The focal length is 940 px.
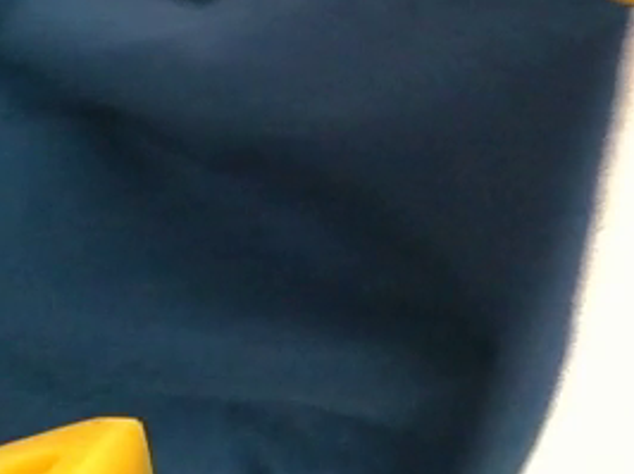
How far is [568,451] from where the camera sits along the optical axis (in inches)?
11.91

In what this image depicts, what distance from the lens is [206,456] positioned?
0.237 meters

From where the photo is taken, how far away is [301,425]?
0.243 metres

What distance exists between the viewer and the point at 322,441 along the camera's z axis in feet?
0.803

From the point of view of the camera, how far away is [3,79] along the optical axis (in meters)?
0.213

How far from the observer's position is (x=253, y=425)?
0.241 meters

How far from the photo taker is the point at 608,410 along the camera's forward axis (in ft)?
1.032

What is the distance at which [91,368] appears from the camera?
225mm

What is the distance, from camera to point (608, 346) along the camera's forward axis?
324 millimetres
